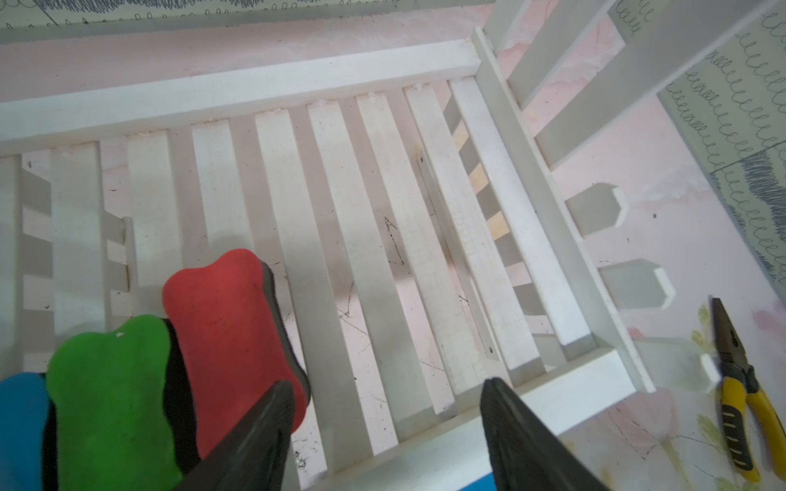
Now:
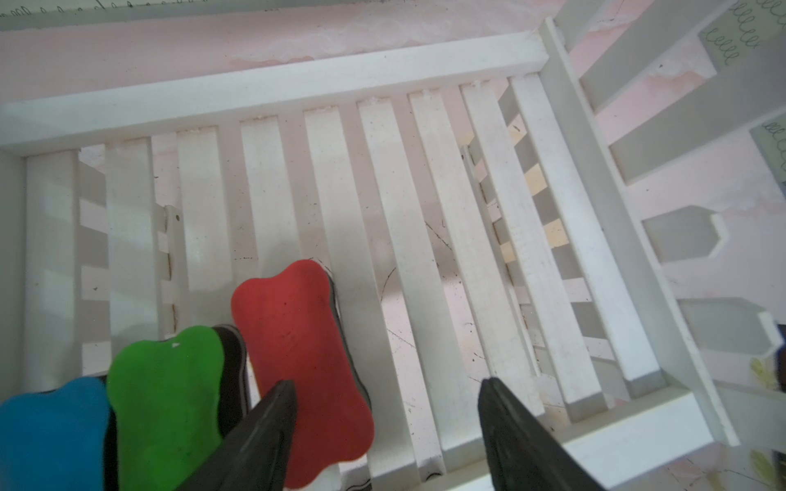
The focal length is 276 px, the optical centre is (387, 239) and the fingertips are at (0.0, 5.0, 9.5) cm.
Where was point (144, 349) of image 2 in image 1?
[87, 340]
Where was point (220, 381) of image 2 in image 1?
[166, 368]
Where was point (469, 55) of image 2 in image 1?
[409, 61]
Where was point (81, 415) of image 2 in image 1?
[19, 409]
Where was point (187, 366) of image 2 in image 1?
[132, 355]
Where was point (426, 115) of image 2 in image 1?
[372, 115]
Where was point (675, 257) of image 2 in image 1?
[592, 230]
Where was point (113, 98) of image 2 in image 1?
[59, 103]
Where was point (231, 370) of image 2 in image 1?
[177, 356]
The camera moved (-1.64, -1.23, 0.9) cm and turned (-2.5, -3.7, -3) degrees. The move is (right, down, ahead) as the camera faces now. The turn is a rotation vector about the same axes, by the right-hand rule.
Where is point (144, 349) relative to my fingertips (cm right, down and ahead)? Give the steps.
Match in image 1: (87, 340)
Lens distortion: small
With the camera's turn undone = (87, 340) rotated by (2.5, 3.7, 3) degrees = (123, 307)
Parallax in y = 307 - 349 = -42 px
Pixels from centre = 307 - 239 = 68 px
Depth = (focal length * move down - pixels from centre * move ahead) / parallax = (276 * (-1.23) - 68 * 0.9) / (-42) = (-339.48 - 61.2) / (-42) = -400.68 / (-42) = 9.5 cm
Right of the camera: about -8.4 cm
Down from the camera: about 3.6 cm
From the fingertips = (right, down, depth) - fingertips = (-8.4, 3.6, 9.5) - (0.0, 5.0, 9.5) = (-8.4, -1.4, 0.0) cm
If I closed now, would that point be between the fingertips? no
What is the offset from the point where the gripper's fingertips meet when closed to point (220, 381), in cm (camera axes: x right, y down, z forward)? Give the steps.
Match in image 1: (166, 368)
Lens distortion: small
With the camera's turn undone = (166, 368) rotated by (2.5, 3.7, 3) degrees = (192, 337)
Parallax in y = 337 - 381 = -44 px
Pixels from centre = 337 - 239 = 98 px
Depth = (focal length * move down - pixels from centre * move ahead) / parallax = (276 * (-1.23) - 98 * 0.9) / (-44) = (-339.48 - 88.2) / (-44) = -427.68 / (-44) = 9.7 cm
Right of the camera: about -5.9 cm
Down from the camera: about 4.7 cm
From the fingertips = (right, down, depth) - fingertips = (-5.9, 4.7, 9.7) - (0.0, 5.0, 9.5) = (-5.9, -0.3, 0.2) cm
If I closed now, would that point be between the fingertips? no
